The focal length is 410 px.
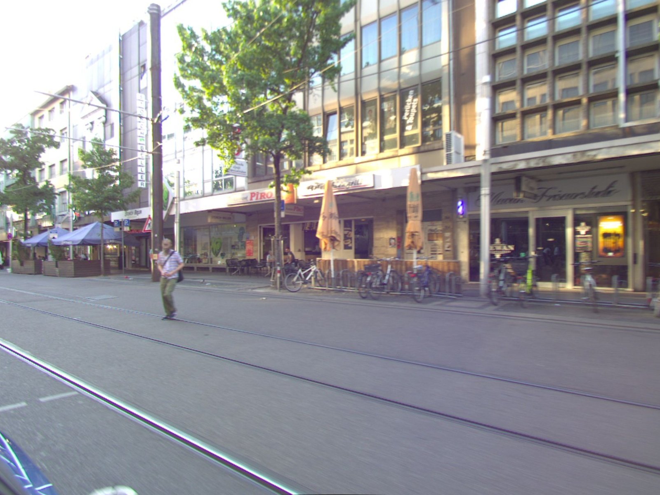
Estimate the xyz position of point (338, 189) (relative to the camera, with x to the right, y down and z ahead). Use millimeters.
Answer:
(322, -1985, 14595)

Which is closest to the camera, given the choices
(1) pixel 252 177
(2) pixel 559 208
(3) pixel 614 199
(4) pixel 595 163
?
(4) pixel 595 163

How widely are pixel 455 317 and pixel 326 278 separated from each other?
6456 mm

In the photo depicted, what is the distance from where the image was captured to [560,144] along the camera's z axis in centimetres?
1230

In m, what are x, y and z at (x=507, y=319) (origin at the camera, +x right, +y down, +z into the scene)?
(3.51, 1.38, 8.06)

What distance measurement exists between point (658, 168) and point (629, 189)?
847 mm

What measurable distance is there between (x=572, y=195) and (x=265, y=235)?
1458 centimetres

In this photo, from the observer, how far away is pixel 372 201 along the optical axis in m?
17.0

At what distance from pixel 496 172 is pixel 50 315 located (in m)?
12.3

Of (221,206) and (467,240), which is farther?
(221,206)

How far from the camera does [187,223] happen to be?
26.6 metres

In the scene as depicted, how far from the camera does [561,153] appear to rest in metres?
10.1

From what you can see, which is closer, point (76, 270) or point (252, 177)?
point (252, 177)

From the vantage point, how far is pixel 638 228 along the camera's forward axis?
11.5 metres

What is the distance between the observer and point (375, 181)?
13.7 metres

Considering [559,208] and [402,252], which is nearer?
[559,208]

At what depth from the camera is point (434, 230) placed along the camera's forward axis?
51.7 ft

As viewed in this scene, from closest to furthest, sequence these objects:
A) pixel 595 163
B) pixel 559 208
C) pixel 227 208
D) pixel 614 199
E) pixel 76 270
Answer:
pixel 595 163 → pixel 614 199 → pixel 559 208 → pixel 227 208 → pixel 76 270

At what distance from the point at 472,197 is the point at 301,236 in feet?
29.8

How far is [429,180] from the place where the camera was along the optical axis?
1256cm

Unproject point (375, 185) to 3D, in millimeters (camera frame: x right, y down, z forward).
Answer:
(1527, -2022, 13676)

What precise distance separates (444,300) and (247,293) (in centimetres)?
660

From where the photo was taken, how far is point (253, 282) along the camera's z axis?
17.9 meters
